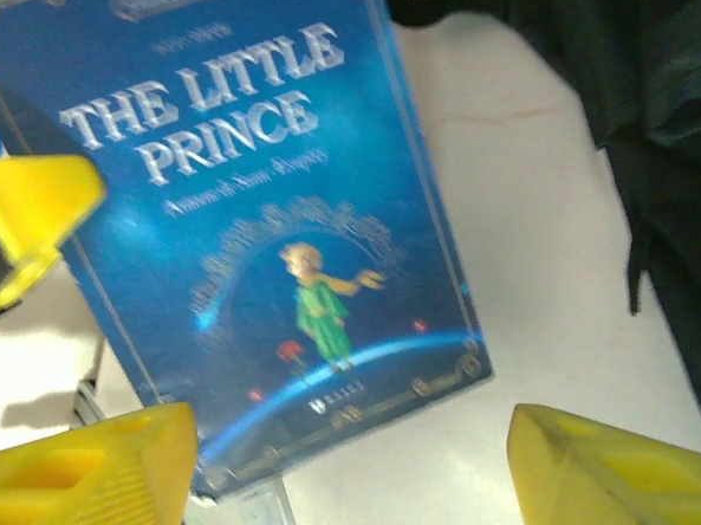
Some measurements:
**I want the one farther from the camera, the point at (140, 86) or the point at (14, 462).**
point at (140, 86)

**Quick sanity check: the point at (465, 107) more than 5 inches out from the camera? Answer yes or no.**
Yes

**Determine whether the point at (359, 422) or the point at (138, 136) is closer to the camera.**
point at (138, 136)

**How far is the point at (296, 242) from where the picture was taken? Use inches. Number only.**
7

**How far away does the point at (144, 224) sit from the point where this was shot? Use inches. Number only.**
7

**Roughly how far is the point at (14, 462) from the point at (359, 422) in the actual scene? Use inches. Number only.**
6

